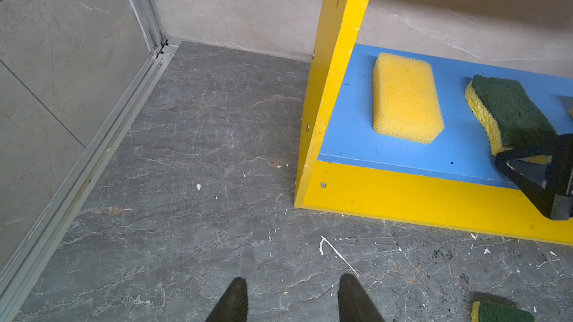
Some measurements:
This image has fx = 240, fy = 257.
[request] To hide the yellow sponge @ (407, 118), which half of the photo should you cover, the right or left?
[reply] right
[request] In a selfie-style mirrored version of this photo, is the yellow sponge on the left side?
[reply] yes
